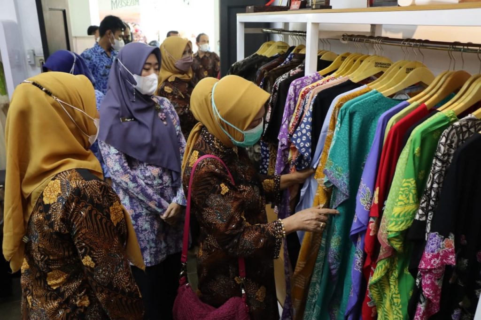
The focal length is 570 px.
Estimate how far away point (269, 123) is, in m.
2.60
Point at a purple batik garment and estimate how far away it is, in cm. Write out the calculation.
Pixel: (365, 209)
Edges: (347, 318), (386, 111)
Size in pixels = √((386 − 347)² + (318 − 111)²) = 211 px
True size ≈ 72.3 cm
Depth = focal length × true size ÷ size in pixels = 570 × 72.3 ÷ 211 = 195.3 cm
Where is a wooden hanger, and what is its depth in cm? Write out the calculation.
Pixel: (412, 80)
Edges: (382, 93), (431, 72)
Size in pixels = √((431 − 382)² + (93 − 72)²) = 53 px
True size ≈ 19.6 cm
Depth = focal length × true size ÷ size in pixels = 570 × 19.6 ÷ 53 = 210.8 cm
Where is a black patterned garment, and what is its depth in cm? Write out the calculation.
Pixel: (77, 254)
Edges: (72, 171), (83, 317)
Size in pixels = √((83 − 72)² + (317 − 171)²) = 146 px
True size ≈ 45.7 cm
Depth = focal length × true size ÷ size in pixels = 570 × 45.7 ÷ 146 = 178.4 cm
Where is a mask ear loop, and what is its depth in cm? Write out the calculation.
Pixel: (62, 105)
Edges: (24, 80), (89, 136)
Size in pixels = √((89 − 24)² + (136 − 80)²) = 86 px
True size ≈ 26.7 cm
Depth = focal length × true size ÷ size in pixels = 570 × 26.7 ÷ 86 = 177.0 cm
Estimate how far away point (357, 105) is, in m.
2.03
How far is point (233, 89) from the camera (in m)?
2.05
